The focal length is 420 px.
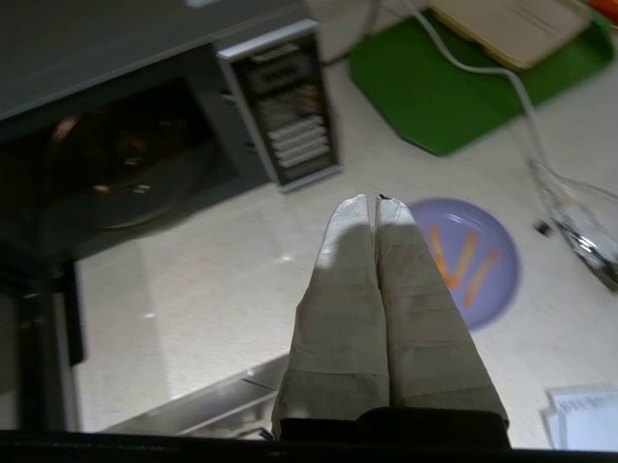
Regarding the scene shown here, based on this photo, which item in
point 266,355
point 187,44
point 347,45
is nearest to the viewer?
point 187,44

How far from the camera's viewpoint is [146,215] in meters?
0.628

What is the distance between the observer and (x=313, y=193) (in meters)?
0.658

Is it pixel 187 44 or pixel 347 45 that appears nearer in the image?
pixel 187 44

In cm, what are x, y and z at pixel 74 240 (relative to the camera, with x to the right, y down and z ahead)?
(-35.0, 1.3, 63.5)

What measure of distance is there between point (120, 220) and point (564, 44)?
2.515 ft

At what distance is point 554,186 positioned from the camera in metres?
0.576

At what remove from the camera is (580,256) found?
53.5 cm

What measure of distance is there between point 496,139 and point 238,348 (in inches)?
19.56

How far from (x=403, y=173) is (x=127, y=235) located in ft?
1.445

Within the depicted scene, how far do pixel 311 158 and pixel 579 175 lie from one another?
1.273 feet

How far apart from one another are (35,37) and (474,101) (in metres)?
0.624

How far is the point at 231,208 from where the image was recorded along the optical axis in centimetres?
67.5

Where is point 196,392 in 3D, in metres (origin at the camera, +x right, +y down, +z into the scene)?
(-0.153, 0.221, 0.574)

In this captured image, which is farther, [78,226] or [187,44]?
[78,226]

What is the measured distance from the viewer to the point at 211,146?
0.643 m

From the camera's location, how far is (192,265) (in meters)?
0.652

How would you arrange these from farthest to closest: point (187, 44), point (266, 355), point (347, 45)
point (347, 45) > point (266, 355) > point (187, 44)

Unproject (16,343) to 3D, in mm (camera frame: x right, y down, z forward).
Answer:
(-440, 169, 641)

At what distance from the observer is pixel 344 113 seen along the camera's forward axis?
694mm

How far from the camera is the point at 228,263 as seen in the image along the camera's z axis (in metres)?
0.641

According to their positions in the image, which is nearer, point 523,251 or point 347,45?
point 523,251

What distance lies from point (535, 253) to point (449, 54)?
37.7 cm
